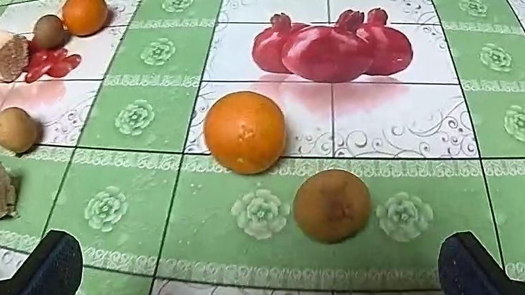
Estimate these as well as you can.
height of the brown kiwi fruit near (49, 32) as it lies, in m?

0.020

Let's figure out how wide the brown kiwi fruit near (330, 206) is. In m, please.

0.029

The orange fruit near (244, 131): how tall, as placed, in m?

0.029

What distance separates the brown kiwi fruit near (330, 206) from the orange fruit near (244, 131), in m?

0.043

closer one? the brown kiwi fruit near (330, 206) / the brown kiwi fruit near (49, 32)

brown kiwi fruit near (330, 206)

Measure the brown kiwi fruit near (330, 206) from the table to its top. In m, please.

0.017

